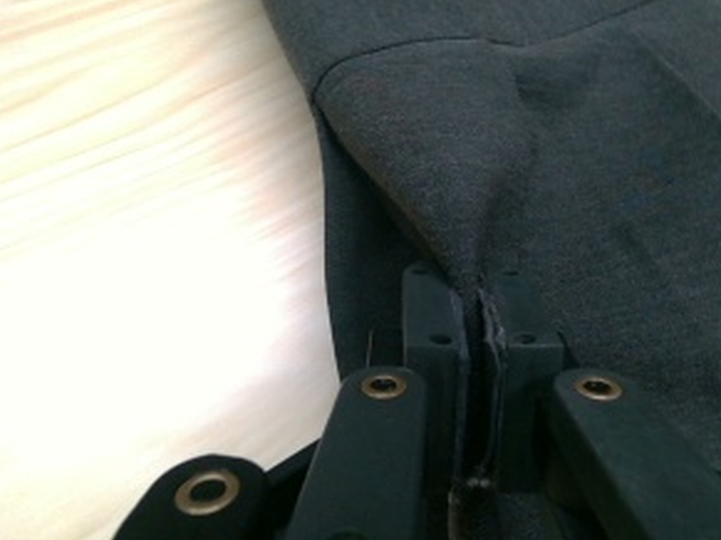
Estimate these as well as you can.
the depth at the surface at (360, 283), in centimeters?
13.8
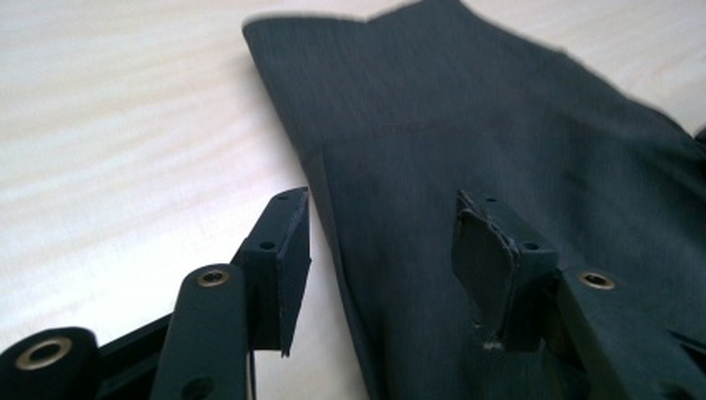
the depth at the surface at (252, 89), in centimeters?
24.3
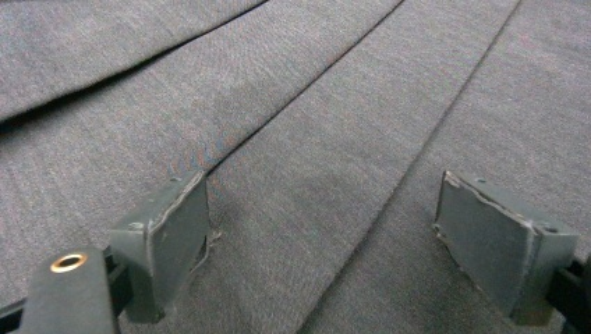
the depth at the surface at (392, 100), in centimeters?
12.4
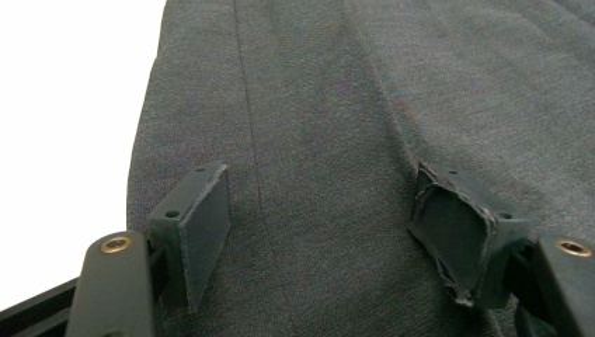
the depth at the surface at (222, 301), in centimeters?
8.2
